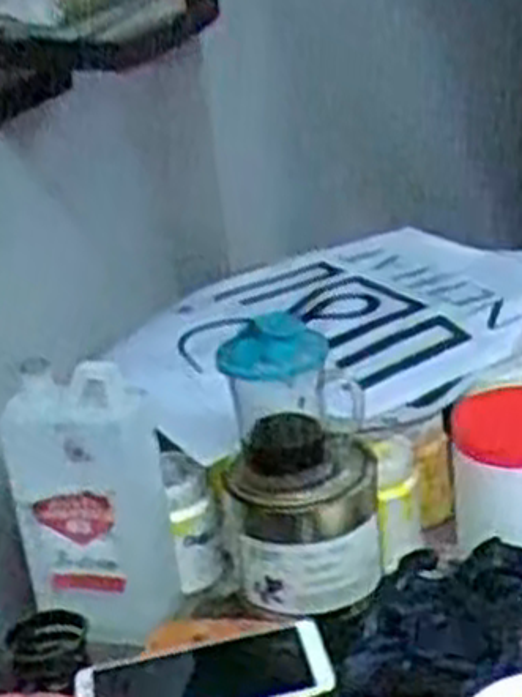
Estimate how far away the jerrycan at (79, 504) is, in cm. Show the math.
Edge pixels: (86, 361), (136, 647)
True size ≈ 21.5 cm
Size in pixels = √((136 - 86)² + (647 - 361)²) = 290 px
Focal length ≈ 1230 px
Depth = focal length × true size / size in pixels = 1230 × 21.5 / 290 = 91.2 cm
